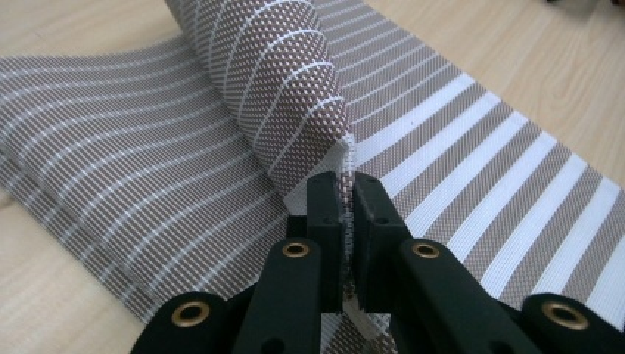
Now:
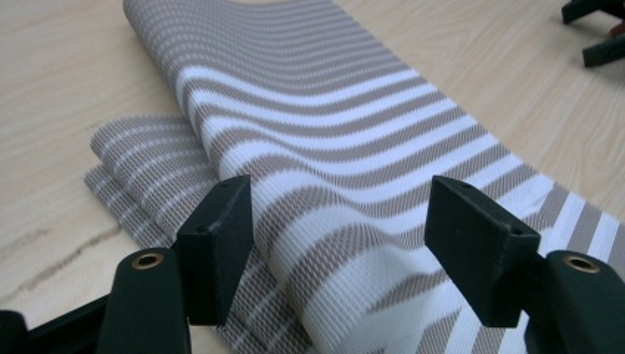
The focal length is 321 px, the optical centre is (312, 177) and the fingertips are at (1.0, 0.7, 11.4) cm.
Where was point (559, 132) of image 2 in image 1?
[517, 71]
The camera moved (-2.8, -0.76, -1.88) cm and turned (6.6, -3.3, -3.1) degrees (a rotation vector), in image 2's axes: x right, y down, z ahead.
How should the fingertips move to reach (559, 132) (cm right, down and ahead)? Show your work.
In image 1: (517, 71)
Lens distortion: small
Corrected for the turn = (517, 71) rotated by (-6.6, 3.3, 3.1) degrees = (542, 119)
Disparity in x = 542 − 559 = -17 px
Pixels from centre = 542 − 312 = 230 px
Depth = (focal length × move right − pixels from centre × move ahead) / disparity = (321 × (-2.8) − 230 × (-1.88)) / (-17) = (-898.8 − (-432.4)) / (-17) = -466.4 / (-17) = 27.4 cm
Right of the camera ≈ 21.3 cm
Down from the camera ≈ -3.9 cm
Offset = (right, down, depth) − fingertips = (21.3, -3.9, 27.4) − (1.0, 0.7, 11.4) = (20.3, -4.6, 16.0) cm
Is that point where the fingertips would close? no
